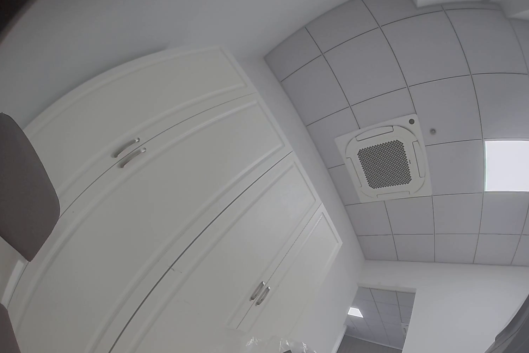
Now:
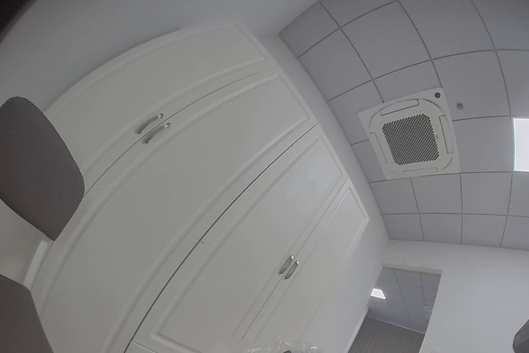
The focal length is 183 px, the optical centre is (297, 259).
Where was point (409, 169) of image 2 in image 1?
[383, 192]
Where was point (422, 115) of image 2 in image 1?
[395, 141]
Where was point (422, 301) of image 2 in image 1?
[399, 318]
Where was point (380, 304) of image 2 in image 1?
[357, 323]
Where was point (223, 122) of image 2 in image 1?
[198, 148]
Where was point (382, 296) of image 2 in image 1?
[360, 314]
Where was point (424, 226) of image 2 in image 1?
[397, 246]
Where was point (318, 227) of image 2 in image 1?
[290, 253]
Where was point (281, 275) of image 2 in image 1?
[252, 301]
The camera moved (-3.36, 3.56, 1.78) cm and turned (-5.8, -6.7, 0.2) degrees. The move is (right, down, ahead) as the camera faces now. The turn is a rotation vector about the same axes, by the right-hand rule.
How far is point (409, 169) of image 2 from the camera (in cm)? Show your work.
In image 1: (383, 192)
Lens distortion: too large to triangulate
Estimated depth ≈ 177.9 cm
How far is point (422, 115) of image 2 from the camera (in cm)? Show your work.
In image 1: (395, 141)
Lens distortion: too large to triangulate
Estimated depth ≈ 119.6 cm
